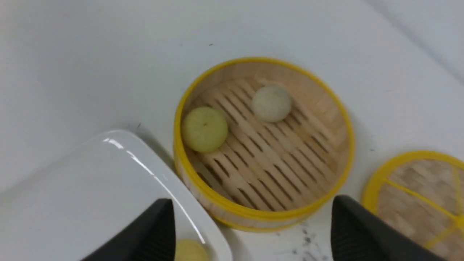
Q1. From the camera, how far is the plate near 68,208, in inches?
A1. The camera is 14.7 in from the plate near 68,208.

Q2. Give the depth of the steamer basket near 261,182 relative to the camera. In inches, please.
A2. Roughly 15.8 in.

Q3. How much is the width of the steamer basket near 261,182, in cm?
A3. The steamer basket near 261,182: about 22.3 cm.

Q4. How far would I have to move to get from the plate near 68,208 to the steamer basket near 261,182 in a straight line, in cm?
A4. Around 22.4 cm.

